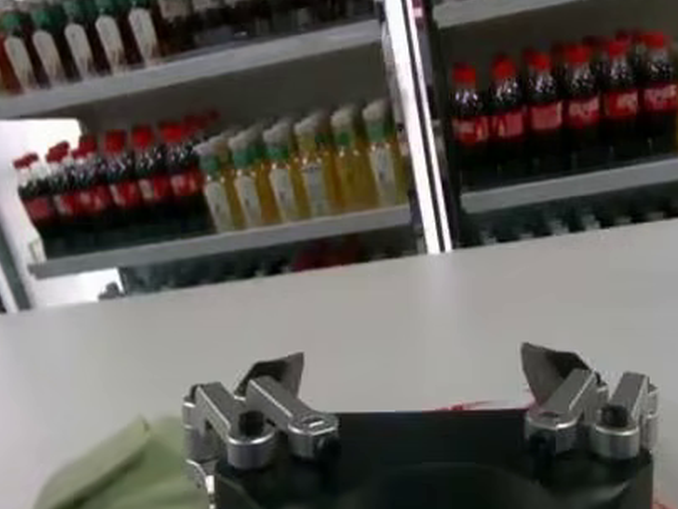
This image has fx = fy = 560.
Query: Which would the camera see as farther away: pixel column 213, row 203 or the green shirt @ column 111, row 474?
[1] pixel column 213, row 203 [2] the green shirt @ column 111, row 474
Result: 1
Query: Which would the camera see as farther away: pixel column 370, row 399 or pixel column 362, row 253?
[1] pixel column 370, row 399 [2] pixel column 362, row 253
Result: 2
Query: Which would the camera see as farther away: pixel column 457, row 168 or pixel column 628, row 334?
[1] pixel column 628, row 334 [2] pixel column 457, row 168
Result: 2
